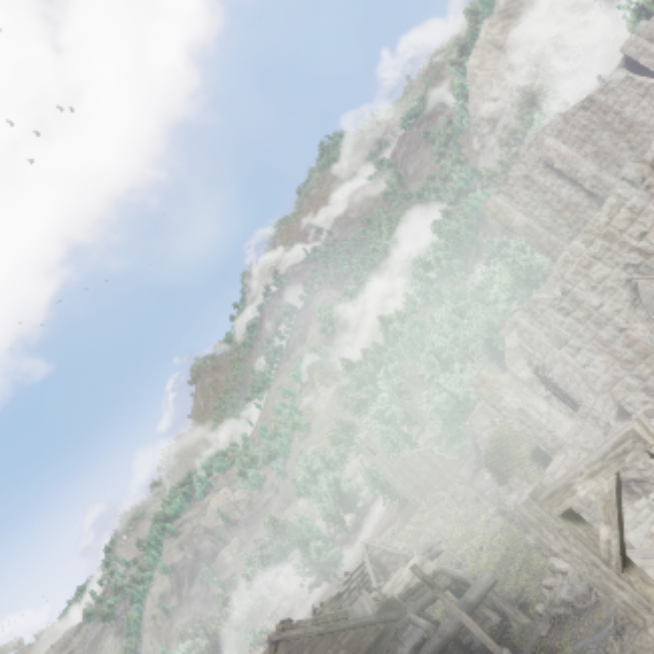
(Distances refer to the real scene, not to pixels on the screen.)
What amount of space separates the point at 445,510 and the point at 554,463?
5050cm

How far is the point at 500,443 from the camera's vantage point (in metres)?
38.6

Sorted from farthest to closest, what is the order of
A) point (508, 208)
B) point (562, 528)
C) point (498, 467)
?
point (508, 208) → point (498, 467) → point (562, 528)

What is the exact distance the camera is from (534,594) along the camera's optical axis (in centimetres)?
2858

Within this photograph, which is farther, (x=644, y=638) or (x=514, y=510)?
(x=644, y=638)

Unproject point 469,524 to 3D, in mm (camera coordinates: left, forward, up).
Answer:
(-12148, 61220, -16909)

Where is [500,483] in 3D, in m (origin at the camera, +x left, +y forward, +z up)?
(-9.55, 39.42, -8.60)

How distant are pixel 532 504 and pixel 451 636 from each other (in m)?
21.0

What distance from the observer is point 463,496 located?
240ft

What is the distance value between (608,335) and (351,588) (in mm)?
39227

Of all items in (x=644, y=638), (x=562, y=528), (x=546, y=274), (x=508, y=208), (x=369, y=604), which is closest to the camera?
(x=562, y=528)

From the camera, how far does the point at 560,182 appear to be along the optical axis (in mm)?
40156

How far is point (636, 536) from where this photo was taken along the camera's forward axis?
2236cm

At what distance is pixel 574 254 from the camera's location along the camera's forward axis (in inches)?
829

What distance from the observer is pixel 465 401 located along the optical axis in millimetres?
73005

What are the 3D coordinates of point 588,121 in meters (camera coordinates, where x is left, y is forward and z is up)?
(-14.69, 37.83, 11.98)

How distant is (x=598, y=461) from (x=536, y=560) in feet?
86.0

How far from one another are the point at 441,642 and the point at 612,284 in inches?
547

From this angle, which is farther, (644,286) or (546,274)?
(546,274)

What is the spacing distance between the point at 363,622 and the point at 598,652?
369 inches

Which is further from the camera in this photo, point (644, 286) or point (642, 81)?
point (644, 286)

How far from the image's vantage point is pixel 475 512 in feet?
203

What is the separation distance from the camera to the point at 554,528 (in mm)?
6225
